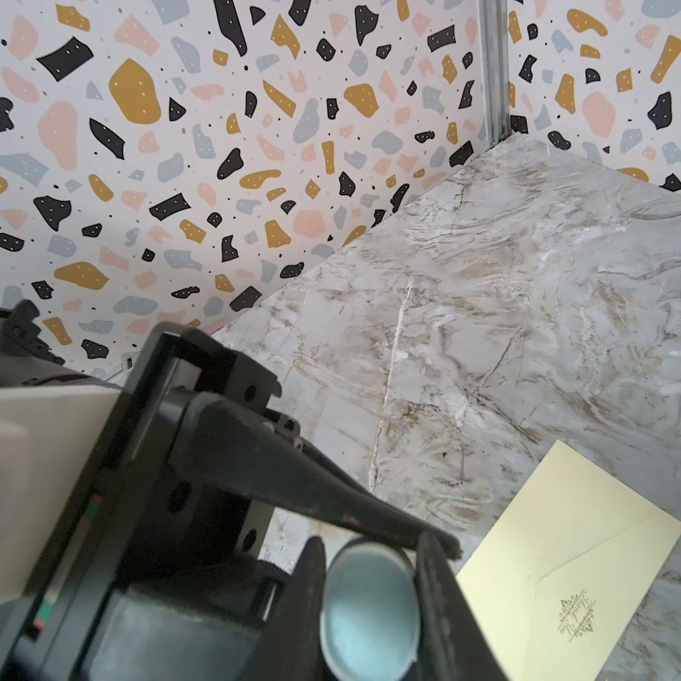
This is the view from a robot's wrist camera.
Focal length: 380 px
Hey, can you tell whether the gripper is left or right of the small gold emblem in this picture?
left
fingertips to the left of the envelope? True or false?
True
